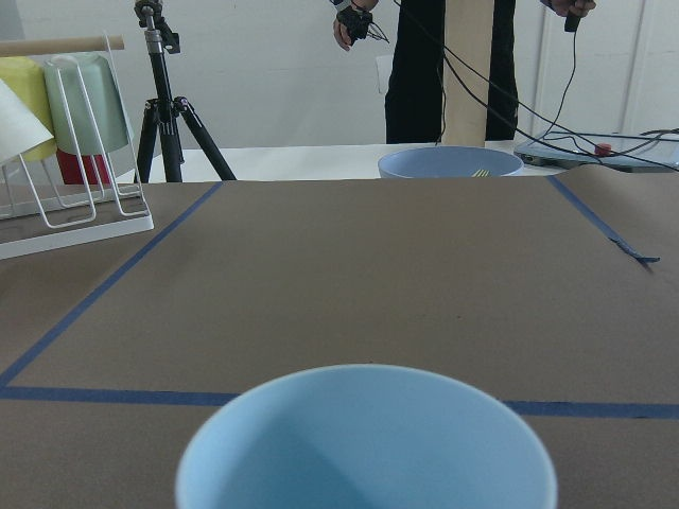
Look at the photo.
- In terms of depth, which comes first from the camera: pixel x=233, y=358 or pixel x=4, y=123?
A) pixel x=233, y=358
B) pixel x=4, y=123
- A)
